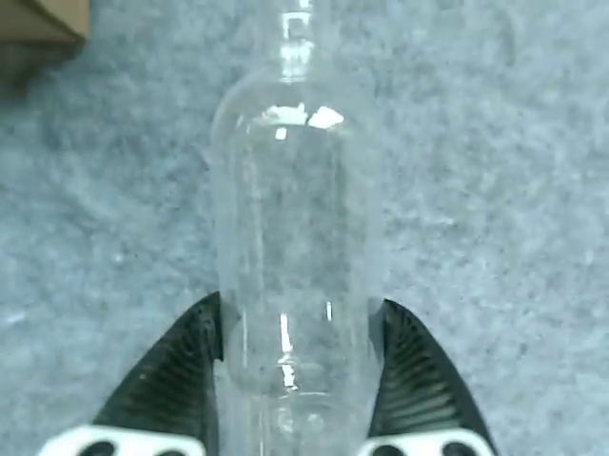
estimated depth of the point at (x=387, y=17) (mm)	154
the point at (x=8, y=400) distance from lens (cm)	17.5
